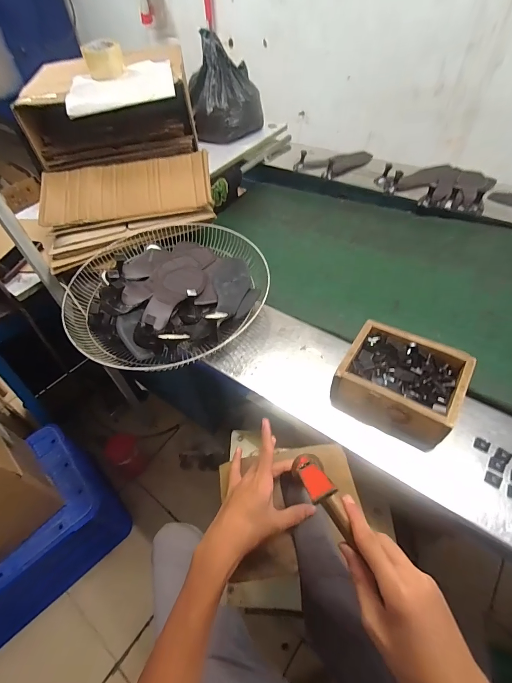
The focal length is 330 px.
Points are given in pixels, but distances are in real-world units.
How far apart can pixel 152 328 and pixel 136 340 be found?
0.047m

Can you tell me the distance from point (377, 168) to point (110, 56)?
82.3 centimetres

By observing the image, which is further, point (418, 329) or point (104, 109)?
point (104, 109)

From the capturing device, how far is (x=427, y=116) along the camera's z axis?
159.2 cm

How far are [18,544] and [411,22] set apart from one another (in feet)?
7.636

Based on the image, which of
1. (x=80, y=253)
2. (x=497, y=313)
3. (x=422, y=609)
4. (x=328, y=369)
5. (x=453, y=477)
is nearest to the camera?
(x=422, y=609)

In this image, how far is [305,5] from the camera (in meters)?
1.584

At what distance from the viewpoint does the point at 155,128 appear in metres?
0.922

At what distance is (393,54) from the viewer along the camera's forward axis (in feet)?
4.970

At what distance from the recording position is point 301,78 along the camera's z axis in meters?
1.795

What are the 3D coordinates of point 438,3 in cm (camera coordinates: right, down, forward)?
(68.2, -126.6, 132.7)

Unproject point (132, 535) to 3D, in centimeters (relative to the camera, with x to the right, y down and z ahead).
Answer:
(-45.4, 71.4, 115.7)

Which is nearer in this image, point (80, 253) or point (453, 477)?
point (453, 477)

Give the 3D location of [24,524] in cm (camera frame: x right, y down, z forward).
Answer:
(-64.6, 51.1, 86.1)

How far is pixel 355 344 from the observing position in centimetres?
58.4

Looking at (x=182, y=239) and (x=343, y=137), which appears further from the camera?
(x=343, y=137)

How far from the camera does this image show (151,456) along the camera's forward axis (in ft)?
4.346

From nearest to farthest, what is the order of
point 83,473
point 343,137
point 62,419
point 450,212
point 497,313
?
point 497,313, point 450,212, point 83,473, point 62,419, point 343,137

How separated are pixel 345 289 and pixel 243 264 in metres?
0.247

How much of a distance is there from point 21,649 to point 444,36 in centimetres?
263.9

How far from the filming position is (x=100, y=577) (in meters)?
1.085

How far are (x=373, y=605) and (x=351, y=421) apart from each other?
0.316m

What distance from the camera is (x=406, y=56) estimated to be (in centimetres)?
149.4
